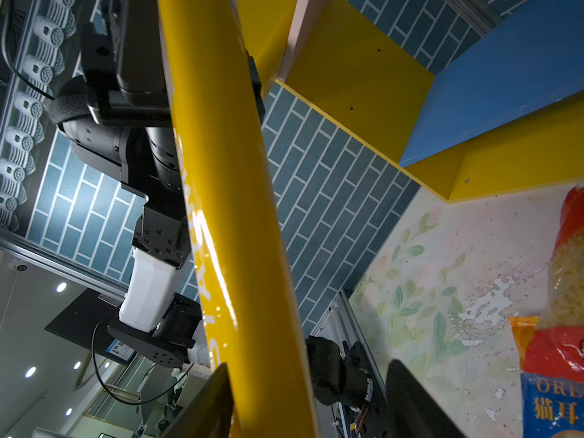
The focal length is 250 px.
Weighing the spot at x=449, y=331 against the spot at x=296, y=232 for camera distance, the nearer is the spot at x=449, y=331.
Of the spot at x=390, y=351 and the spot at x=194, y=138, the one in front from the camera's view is the spot at x=194, y=138.
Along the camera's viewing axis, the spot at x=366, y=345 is 53.7 cm out.
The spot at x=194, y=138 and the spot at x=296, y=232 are 64.0 cm apart.
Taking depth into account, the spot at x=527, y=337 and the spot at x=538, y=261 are 10.7 cm apart.
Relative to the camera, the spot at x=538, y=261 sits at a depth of 30.7 cm.
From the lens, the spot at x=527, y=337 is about 25.6 cm away.
